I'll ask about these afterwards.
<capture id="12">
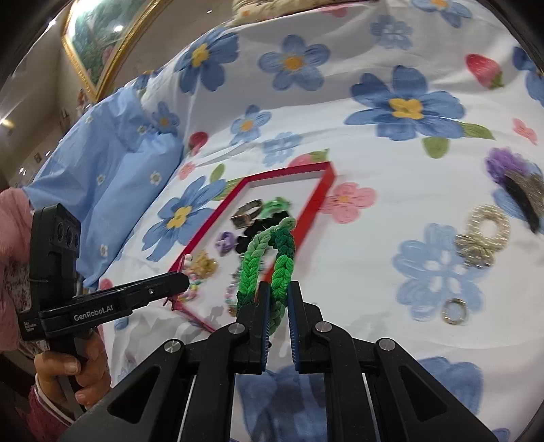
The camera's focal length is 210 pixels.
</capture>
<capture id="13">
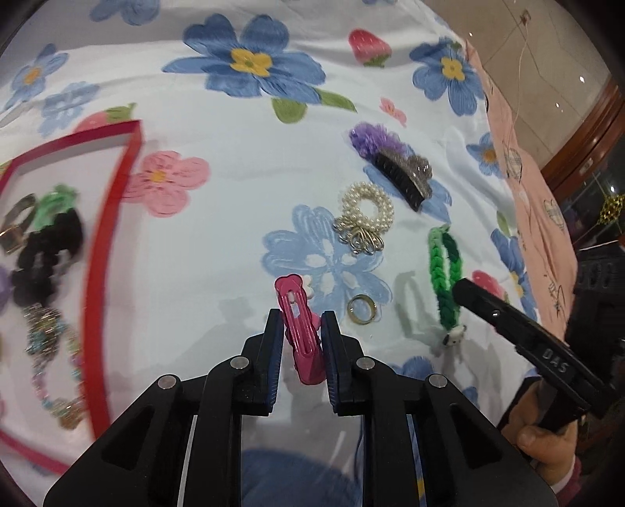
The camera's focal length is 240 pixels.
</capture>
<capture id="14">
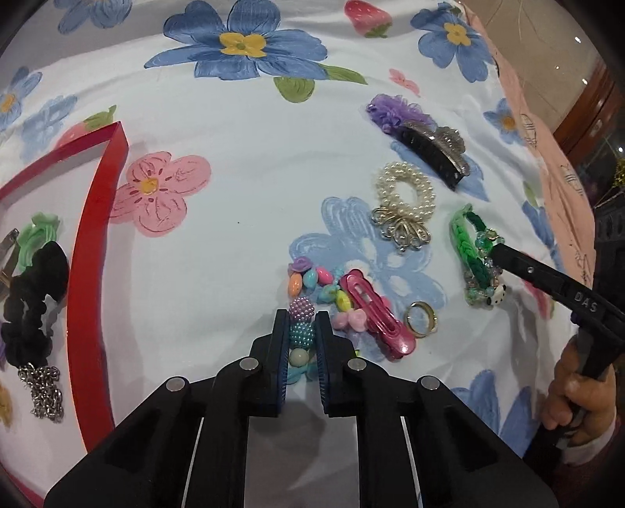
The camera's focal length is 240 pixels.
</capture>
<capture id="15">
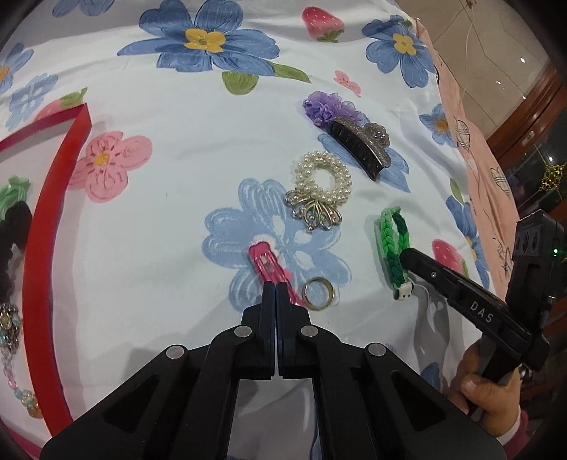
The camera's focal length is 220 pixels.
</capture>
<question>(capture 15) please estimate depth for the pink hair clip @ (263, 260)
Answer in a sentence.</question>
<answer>The depth of the pink hair clip @ (263, 260) is 0.142 meters.</answer>
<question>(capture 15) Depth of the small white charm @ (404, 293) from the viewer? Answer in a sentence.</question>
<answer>The camera's distance to the small white charm @ (404, 293) comes out to 0.164 meters.</answer>
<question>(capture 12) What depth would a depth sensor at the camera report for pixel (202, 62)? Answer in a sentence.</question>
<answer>From where the picture was taken, pixel (202, 62) is about 0.447 meters away.</answer>
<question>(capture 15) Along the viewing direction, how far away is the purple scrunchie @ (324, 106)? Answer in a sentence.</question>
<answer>The depth of the purple scrunchie @ (324, 106) is 0.247 meters.</answer>
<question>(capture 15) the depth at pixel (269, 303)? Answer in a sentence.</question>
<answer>Measured from the camera, pixel (269, 303) is 0.097 meters away.</answer>
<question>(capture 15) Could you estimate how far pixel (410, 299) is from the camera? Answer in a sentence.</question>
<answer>Along the camera's viewing axis, pixel (410, 299) is 0.163 meters out.</answer>
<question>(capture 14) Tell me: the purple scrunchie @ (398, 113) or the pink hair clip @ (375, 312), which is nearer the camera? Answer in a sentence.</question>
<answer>The nearer to the camera, of the purple scrunchie @ (398, 113) and the pink hair clip @ (375, 312), is the pink hair clip.</answer>
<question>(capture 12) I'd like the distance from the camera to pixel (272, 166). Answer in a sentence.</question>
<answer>The depth of pixel (272, 166) is 0.462 meters.</answer>
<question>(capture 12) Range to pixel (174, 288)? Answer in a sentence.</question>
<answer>The depth of pixel (174, 288) is 0.176 meters.</answer>
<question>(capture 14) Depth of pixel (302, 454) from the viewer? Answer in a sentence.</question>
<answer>As far as I can tell, pixel (302, 454) is 0.088 meters from the camera.</answer>
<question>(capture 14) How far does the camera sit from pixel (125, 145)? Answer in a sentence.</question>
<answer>The range from the camera to pixel (125, 145) is 0.145 meters.</answer>
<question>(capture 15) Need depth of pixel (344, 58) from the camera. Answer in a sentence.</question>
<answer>As far as I can tell, pixel (344, 58) is 0.382 meters from the camera.</answer>
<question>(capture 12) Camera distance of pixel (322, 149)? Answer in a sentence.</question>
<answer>Pixel (322, 149) lies at roughly 0.378 meters from the camera.</answer>
